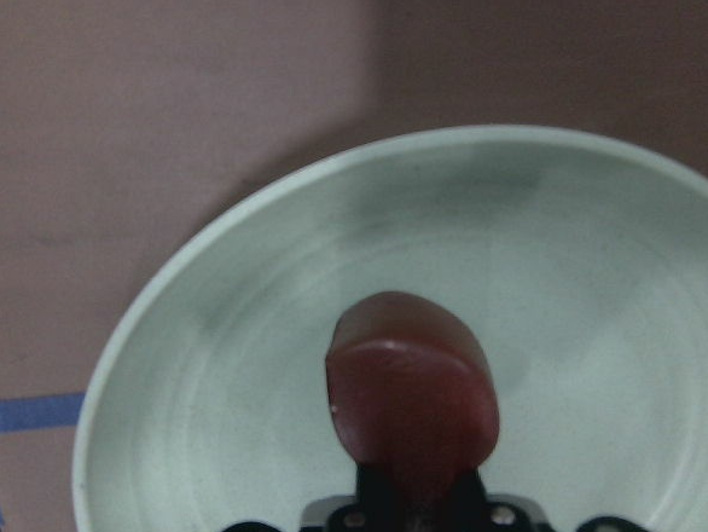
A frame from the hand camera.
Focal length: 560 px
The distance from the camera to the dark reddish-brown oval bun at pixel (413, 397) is 12.9 cm.
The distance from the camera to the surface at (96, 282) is 14.7 cm.
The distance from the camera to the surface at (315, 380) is 15.5 cm.
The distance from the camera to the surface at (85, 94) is 13.2 cm.
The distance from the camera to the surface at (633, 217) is 13.6 cm.
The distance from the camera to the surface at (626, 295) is 15.0 cm.
